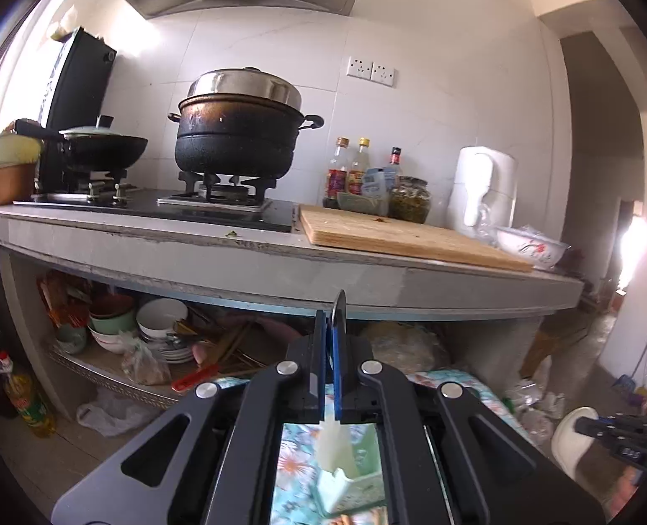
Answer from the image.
From the look of it, the spot at (328, 202) is 789mm from the camera.
Looking through the camera, the spot at (476, 314) is about 371mm away.
The metal spoon seen at (339, 311) appears at a camera distance of 120mm.
From the camera's viewpoint, the closer of the spot at (202, 364) and the spot at (506, 198) is the spot at (202, 364).
Depth-wise, of the spot at (508, 113) and the spot at (457, 334), the nearer is the spot at (457, 334).
Along the camera's viewing axis, the spot at (163, 370) is 502mm out.
